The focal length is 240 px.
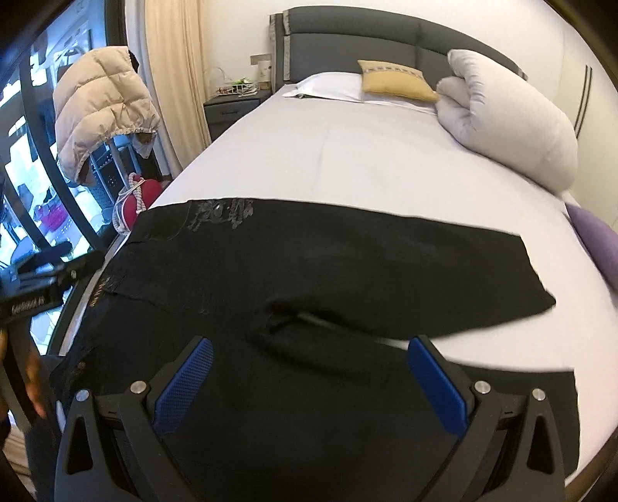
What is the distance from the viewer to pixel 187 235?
12.86 inches

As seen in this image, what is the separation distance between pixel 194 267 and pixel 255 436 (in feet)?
0.716

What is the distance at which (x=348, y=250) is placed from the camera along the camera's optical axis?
0.316m

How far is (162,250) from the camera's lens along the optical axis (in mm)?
305

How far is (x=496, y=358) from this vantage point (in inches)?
8.28

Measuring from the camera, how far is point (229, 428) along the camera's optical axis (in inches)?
6.78

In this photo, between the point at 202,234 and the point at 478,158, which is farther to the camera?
the point at 478,158

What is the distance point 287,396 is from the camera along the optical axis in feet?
0.646

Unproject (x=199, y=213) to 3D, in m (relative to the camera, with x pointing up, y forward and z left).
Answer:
(0.085, 0.360, 0.186)

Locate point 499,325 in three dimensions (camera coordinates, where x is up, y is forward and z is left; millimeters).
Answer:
(-83, 240, -256)

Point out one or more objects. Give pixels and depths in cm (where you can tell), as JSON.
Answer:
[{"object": "white pillow", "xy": [328, 87], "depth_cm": 107.8}, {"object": "pants", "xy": [347, 263], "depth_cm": 30.2}, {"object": "yellow cushion", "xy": [398, 80], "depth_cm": 96.8}, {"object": "bed", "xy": [347, 154], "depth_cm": 52.8}, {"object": "rolled duvet", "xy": [513, 115]}, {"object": "purple cushion", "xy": [598, 239]}]

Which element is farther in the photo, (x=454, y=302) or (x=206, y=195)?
(x=206, y=195)

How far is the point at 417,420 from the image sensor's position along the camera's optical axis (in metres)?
0.176

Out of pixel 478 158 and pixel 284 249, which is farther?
pixel 478 158

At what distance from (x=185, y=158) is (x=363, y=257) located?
1622 mm

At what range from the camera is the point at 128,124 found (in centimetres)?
66.9

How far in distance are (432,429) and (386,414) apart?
0.176ft

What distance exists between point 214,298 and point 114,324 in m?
0.149
